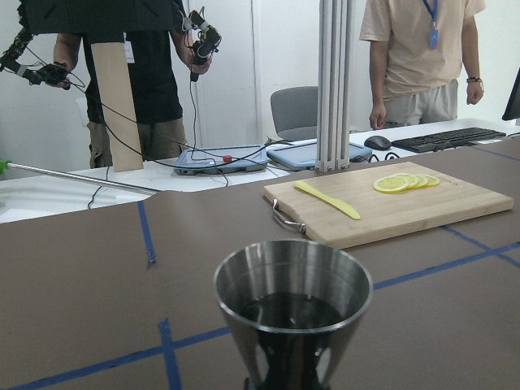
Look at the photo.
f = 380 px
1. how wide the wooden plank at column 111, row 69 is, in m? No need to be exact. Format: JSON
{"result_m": 0.09}
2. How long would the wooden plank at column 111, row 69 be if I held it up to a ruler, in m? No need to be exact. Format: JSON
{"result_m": 0.39}
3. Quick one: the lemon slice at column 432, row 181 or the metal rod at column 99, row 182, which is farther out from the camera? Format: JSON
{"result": "metal rod"}
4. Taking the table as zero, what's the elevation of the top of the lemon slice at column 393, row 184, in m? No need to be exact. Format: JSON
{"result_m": 0.03}
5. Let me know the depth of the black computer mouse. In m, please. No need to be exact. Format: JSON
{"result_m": 1.36}
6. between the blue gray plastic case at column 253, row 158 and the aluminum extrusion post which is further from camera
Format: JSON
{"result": "blue gray plastic case"}
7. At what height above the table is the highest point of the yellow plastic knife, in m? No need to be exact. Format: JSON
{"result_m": 0.03}
